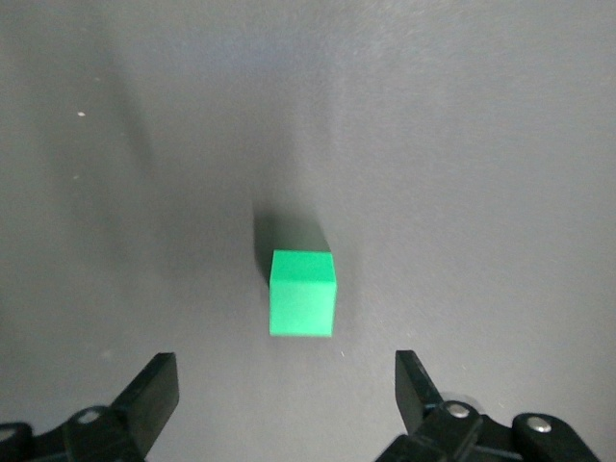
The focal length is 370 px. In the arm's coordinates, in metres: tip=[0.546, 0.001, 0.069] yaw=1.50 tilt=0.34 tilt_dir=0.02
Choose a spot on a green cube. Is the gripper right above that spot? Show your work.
Green cube: pixel (301, 292)
Going straight down, the gripper lands at: (289, 321)
Error right in the image ≈ 0.008 m
Error up in the image ≈ 0.018 m
Image right, in the arm's axes = (cos(yaw), sin(yaw)) = (cos(1.50), sin(1.50)) = (0.071, 0.997)
Image up, in the arm's axes = (-sin(yaw), cos(yaw)) = (-0.997, 0.071)
Move = error right × image right + error up × image up = 0.008 × (0.071, 0.997) + 0.018 × (-0.997, 0.071) = (-0.017, 0.009) m
Target = tip + move = (0.546, 0.001) + (-0.017, 0.009) = (0.529, 0.010) m
Length of the move = √((-0.017)² + 0.009²) = 0.019 m
Lined up (within 0.02 m)? 0.019 < 0.02, so yes
